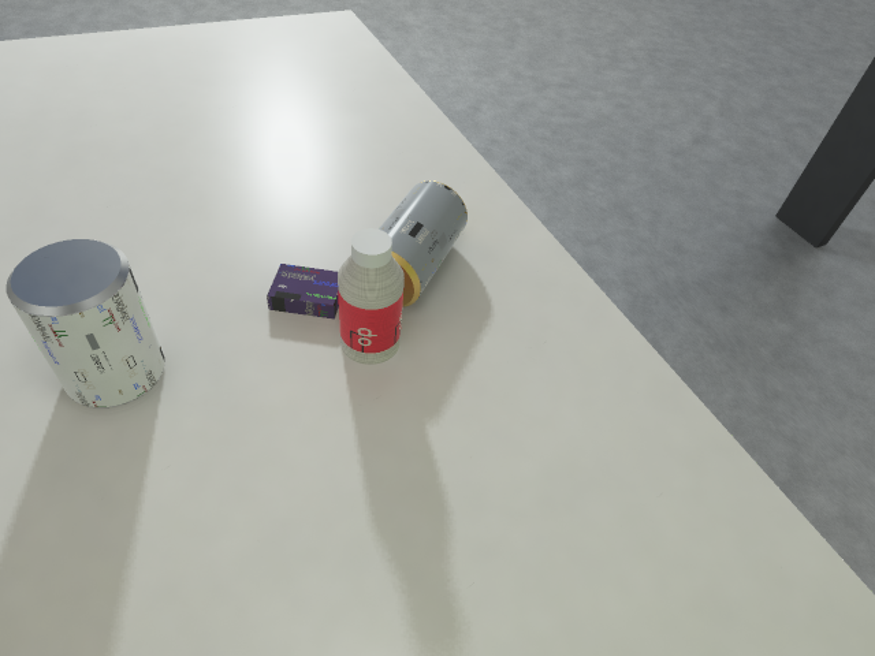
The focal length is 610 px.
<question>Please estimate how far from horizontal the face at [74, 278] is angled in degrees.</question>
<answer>0</answer>
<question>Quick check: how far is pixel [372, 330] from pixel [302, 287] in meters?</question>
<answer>0.10</answer>
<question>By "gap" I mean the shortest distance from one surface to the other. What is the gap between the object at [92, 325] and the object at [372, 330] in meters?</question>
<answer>0.14</answer>
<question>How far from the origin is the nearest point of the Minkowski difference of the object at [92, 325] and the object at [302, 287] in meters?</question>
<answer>0.09</answer>
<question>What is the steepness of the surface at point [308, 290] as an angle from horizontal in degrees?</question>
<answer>0</answer>
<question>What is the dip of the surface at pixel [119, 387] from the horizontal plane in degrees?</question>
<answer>90</answer>
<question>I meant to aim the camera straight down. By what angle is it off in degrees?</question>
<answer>42</answer>
